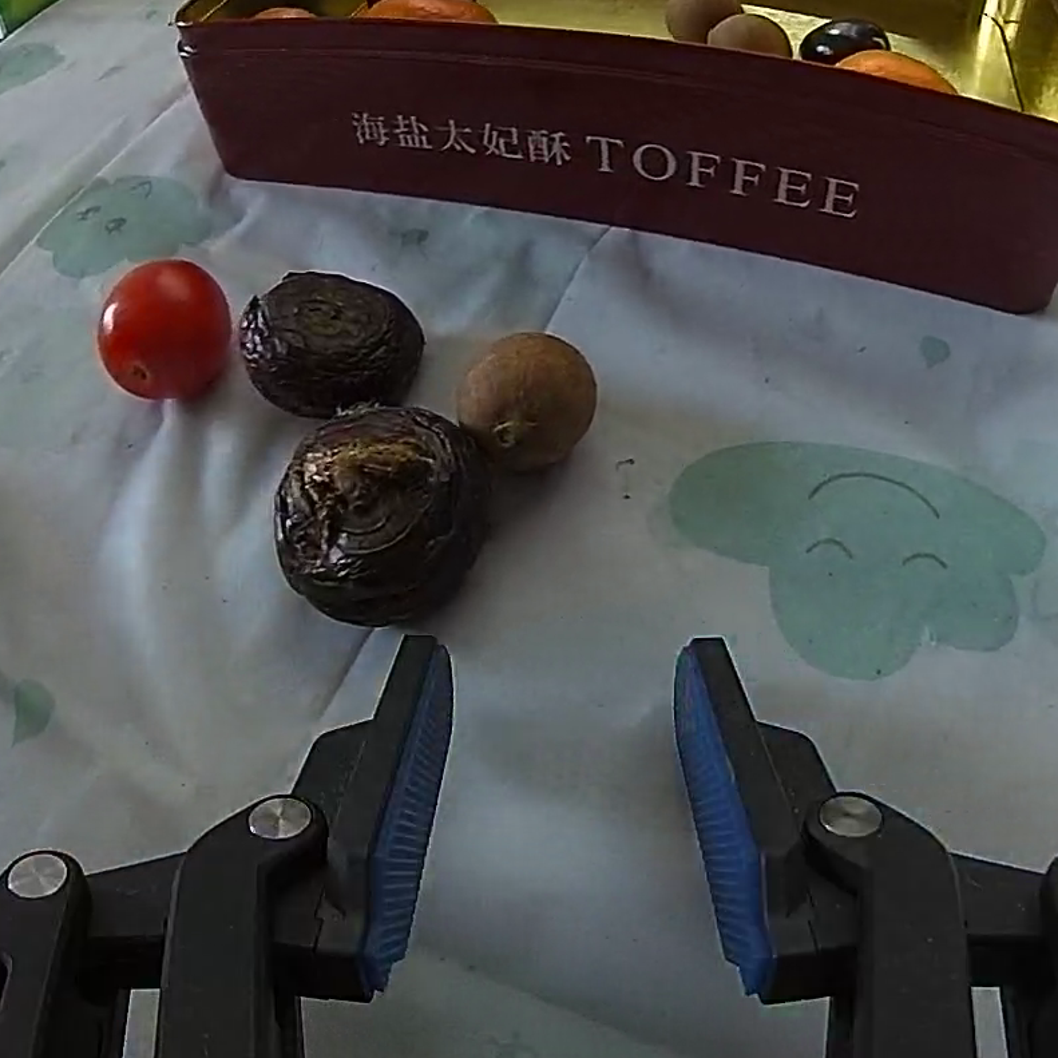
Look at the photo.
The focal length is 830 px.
[request] If the arm picks up objects in order from the left of the image to the right, which does it grab first, the small orange at (911,64) or the dark wrinkled fruit at (383,499)?
[reply] the dark wrinkled fruit
[request] From the camera's view, which side of the red tomato at (167,319) should I push, left or right, to slide it away from the small orange at (911,64)?
[reply] right
[request] If the red tomato at (167,319) were turned to face the dark wrinkled fruit at (383,499), would it be facing to the right or left in the photo?
[reply] right
